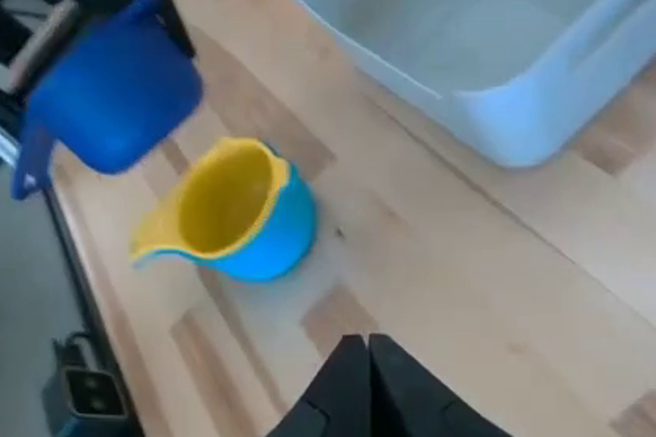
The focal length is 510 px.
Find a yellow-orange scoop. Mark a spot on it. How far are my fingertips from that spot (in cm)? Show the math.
Where the fingertips would meet: pixel (359, 359), depth ≈ 10.9 cm
Yellow-orange scoop: pixel (223, 198), depth ≈ 34.1 cm
Ahead = object depth − fingertip depth = 34.1 − 10.9 = 23.2 cm
Right of the fingertips ≈ -6.8 cm
Down from the fingertips ≈ -6.7 cm
Total distance = √(ahead² + right² + down²) = √(23.2² + (-6.8)² + (-6.7)²) = 25.1 cm
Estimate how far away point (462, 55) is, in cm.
32.2
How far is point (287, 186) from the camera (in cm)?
29.4
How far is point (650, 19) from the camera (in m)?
0.229
